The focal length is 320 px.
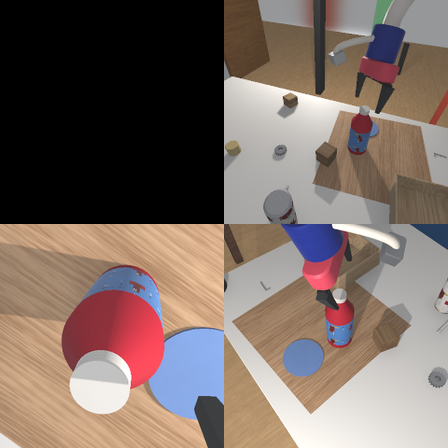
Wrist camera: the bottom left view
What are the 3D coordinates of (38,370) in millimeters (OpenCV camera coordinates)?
(-85, 40, 365)

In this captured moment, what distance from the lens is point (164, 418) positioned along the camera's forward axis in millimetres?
369

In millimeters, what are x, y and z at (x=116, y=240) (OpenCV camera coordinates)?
(4, -91, 304)

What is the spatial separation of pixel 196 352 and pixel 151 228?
0.129 m

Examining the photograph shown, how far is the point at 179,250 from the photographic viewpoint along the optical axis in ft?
0.993

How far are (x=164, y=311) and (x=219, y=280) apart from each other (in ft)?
0.182

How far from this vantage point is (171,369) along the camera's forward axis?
0.342 m

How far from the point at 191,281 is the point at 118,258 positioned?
0.072m

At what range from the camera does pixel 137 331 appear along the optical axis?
187 millimetres

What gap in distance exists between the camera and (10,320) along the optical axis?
1.135ft

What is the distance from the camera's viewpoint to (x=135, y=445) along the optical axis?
0.387 metres

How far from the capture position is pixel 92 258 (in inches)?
12.31

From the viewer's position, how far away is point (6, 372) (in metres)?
0.372

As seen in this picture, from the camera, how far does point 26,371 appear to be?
368mm

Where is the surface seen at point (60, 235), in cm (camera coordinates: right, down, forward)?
(-5.0, -9.9, 30.7)
